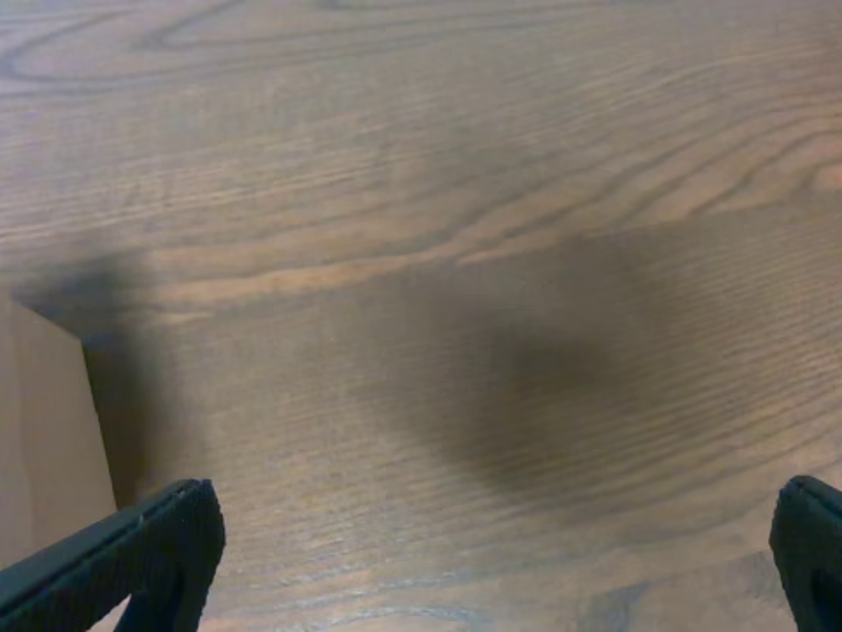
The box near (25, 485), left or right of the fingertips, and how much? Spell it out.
Left one hundred seventy-six millimetres
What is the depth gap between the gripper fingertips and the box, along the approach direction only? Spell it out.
Ninety-three millimetres
